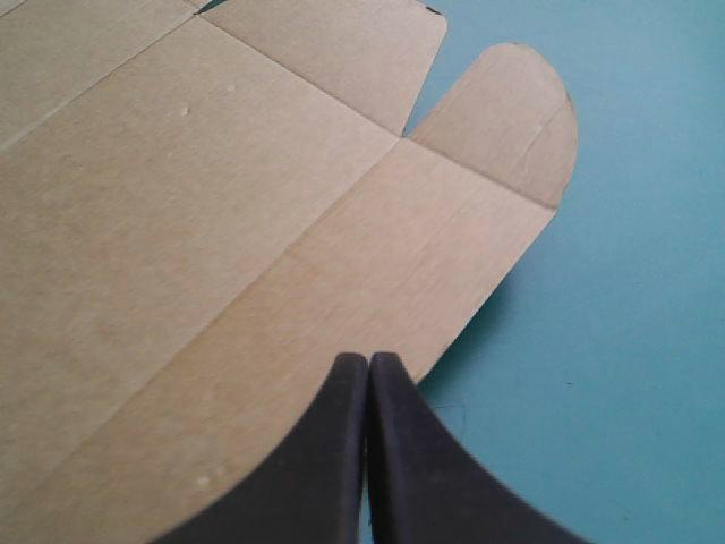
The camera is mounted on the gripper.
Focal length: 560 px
Less than 40 centimetres from the camera: is that where pixel x=522, y=406 is?
yes
Less than 5 centimetres from the camera: is that where pixel x=295, y=508 is?
no
Less than 40 centimetres from the camera: is that where pixel x=565, y=462 is?
yes
Less than 20 centimetres from the camera: is that where pixel x=84, y=428 is?
no
Less than 18 centimetres from the camera: is that where pixel x=20, y=469 is?
no
Less than 4.2 centimetres from the camera: is that where pixel x=346, y=510 is?
no
quick q: pixel x=640, y=376 under 60 centimetres from the cam?
yes
